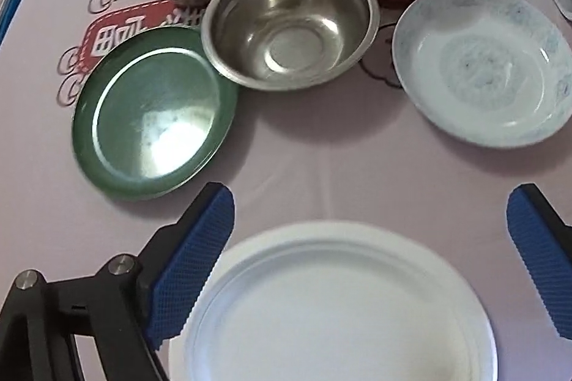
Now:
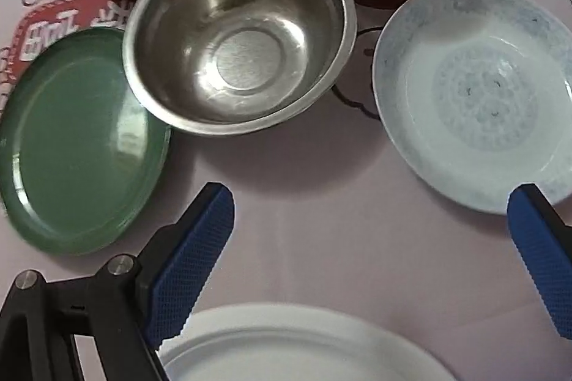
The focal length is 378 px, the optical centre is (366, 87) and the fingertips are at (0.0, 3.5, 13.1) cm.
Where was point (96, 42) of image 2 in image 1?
[169, 37]
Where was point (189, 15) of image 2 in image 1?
[251, 13]
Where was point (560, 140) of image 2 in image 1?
[542, 100]
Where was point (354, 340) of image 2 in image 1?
[386, 249]
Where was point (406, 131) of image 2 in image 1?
[421, 92]
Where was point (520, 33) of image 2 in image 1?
[508, 23]
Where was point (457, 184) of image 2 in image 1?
[461, 131]
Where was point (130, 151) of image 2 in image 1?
[201, 118]
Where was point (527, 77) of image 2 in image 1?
[514, 55]
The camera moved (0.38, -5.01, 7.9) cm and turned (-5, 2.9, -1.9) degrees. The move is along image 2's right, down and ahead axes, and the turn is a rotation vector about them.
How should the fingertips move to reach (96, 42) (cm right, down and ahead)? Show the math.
In image 1: (169, 37)
Lens distortion: significant, but it mostly cancels in the depth
Without the rotation = (169, 37) rotated by (5, -2.9, 1.9) degrees = (143, -6)
Shift in y = -6 - 42 = -48 px
Pixels from centre = -6 - 87 = -93 px
Depth = (focal length × move down - pixels from centre × move ahead) / shift = (378 × (-5.01) - (-93) × 7.9) / (-48) = (-1893.78 - (-734.7)) / (-48) = -1159.08 / (-48) = 24.1 cm
Right of the camera ≈ -21.4 cm
Down from the camera ≈ -3.6 cm
Offset = (right, down, depth) - fingertips = (-21.4, -3.6, 24.1) - (0.0, 3.5, 13.1) = (-21.4, -7.1, 11.0) cm
Between the fingers? no
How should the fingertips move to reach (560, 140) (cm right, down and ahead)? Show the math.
In image 1: (542, 100)
Lens distortion: significant, but it mostly cancels in the depth
Without the rotation = (542, 100) rotated by (5, -2.9, 1.9) degrees = (519, 72)
Shift in y = 72 - 140 = -68 px
Pixels from centre = 72 - 87 = -15 px
Depth = (focal length × move down - pixels from centre × move ahead) / shift = (378 × (-5.01) - (-15) × 7.9) / (-68) = (-1893.78 - (-118.5)) / (-68) = -1775.28 / (-68) = 26.1 cm
Right of the camera ≈ 14.9 cm
Down from the camera ≈ 4.1 cm
Offset = (right, down, depth) - fingertips = (14.9, 4.1, 26.1) - (0.0, 3.5, 13.1) = (14.9, 0.6, 13.0) cm
Between the fingers? no
